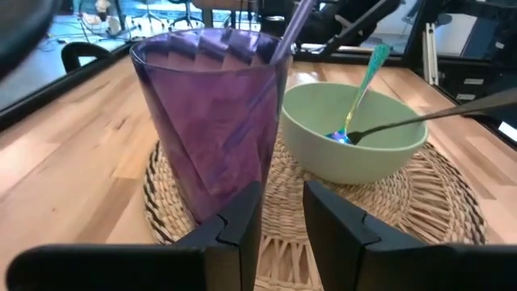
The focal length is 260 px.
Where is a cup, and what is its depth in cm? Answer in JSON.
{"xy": [214, 121], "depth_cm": 13.8}
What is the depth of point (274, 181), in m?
0.30
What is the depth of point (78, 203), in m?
0.27
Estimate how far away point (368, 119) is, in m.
0.32
